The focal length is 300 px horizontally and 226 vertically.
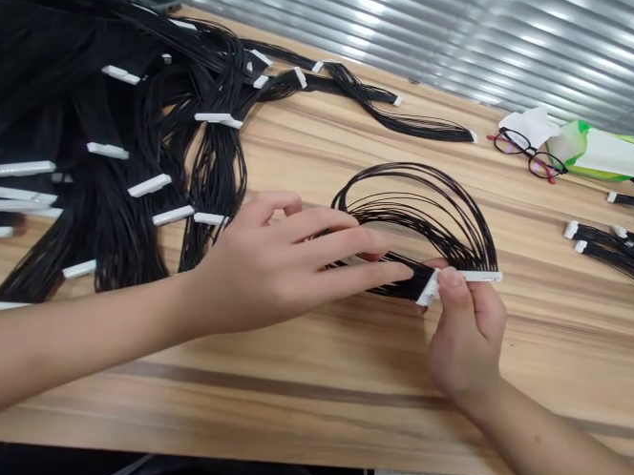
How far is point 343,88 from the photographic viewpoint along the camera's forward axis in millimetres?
383

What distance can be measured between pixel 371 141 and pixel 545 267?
289 millimetres

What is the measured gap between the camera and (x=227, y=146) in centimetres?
30.7

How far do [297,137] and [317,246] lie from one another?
0.25 metres

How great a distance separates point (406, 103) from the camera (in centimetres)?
39.4

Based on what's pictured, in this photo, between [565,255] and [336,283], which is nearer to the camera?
[336,283]

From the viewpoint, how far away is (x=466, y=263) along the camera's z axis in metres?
0.19

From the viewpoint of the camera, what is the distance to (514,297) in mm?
301

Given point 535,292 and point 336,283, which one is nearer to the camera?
point 336,283

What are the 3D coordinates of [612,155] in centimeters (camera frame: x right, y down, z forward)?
(45.9, -16.4, 37.6)

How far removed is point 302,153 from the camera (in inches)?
13.12

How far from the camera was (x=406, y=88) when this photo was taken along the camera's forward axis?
415 millimetres

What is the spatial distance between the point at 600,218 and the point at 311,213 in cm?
46.6

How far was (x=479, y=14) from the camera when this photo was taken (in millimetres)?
2254

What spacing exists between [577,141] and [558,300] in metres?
0.31

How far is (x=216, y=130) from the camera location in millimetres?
310

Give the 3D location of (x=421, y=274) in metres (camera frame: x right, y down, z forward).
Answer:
(0.070, 0.032, 0.197)

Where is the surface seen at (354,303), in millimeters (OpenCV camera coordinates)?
(34, 74, 274)

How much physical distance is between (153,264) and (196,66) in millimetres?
278

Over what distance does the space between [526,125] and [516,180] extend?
0.418 feet
